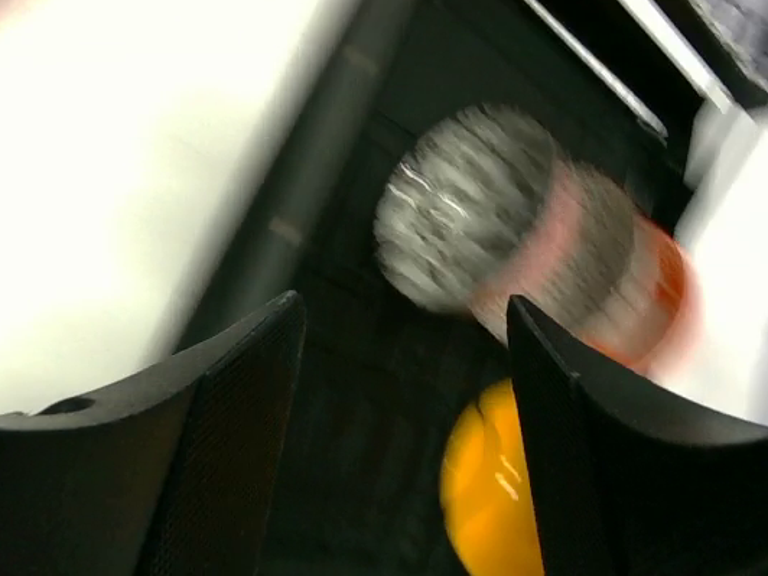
Seen from the wrist camera, the yellow bowl at <485, 495> is offset from the fingertips by 42 mm right.
In this image, the depth of the yellow bowl at <485, 495> is roughly 328 mm.
